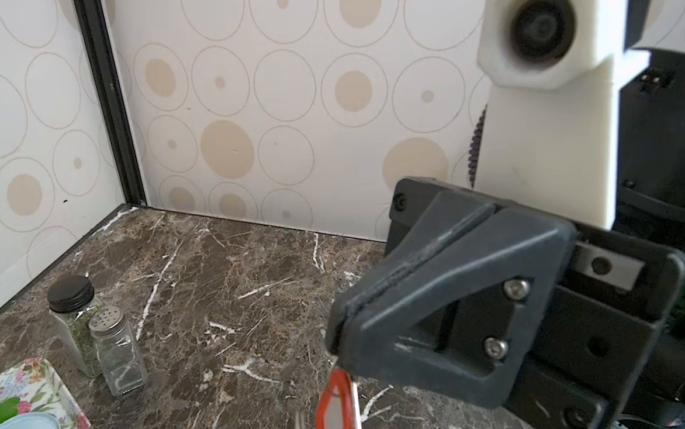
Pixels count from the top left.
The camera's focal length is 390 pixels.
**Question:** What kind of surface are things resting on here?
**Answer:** A dark brown marble-look countertop

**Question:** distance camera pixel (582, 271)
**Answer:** ~147 millimetres

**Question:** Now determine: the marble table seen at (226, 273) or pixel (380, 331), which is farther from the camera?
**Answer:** The marble table seen at (226, 273)

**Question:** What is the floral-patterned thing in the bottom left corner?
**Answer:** It looks like a tray with a flower pattern.

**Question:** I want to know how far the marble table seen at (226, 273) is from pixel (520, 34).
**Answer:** ~511 millimetres

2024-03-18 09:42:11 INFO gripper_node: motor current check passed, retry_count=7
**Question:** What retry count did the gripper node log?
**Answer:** The gripper node logged a retry count of 7.

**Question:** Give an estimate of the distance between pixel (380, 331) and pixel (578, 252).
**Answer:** ~85 millimetres

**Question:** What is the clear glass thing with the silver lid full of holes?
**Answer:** A shaker

